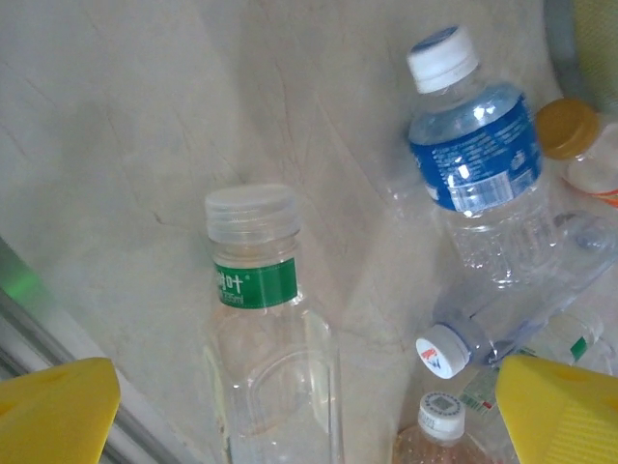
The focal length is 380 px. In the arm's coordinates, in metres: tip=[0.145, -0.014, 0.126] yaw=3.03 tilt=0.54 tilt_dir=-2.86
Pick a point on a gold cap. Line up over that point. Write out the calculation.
Gold cap: pixel (567, 123)
Spot straight below the gripper: (212, 274)
Offset right in the picture: about 0.246 m
Offset up in the picture: about 0.064 m
Picture right, in the arm's axes = (cos(yaw), sin(yaw)) = (cos(3.03), sin(3.03)) = (-0.994, 0.111)
Picture up, in the arm's axes = (-sin(yaw), cos(yaw)) = (-0.111, -0.994)
Move = offset right * picture right + offset up * picture up = 0.246 * (-0.994, 0.111) + 0.064 * (-0.111, -0.994) = (-0.252, -0.036) m
Goal = tip + move = (0.145, -0.014) + (-0.252, -0.036) = (-0.107, -0.050) m
Distance to move = sqrt((-0.252)^2 + (-0.036)^2) = 0.255 m
Lined up before moving (within 0.02 m)? 0.255 >= 0.02, so no
